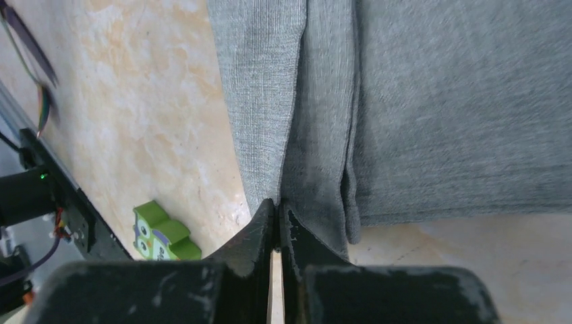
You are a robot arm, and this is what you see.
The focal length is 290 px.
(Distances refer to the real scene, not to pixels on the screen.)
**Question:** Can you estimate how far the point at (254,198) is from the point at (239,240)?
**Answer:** ~6.4 cm

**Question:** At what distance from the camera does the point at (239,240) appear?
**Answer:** ~9.0 cm

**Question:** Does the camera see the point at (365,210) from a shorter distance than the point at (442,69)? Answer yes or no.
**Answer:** no

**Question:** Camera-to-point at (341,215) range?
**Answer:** ~13.1 cm

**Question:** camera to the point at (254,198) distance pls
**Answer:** ~15.4 cm

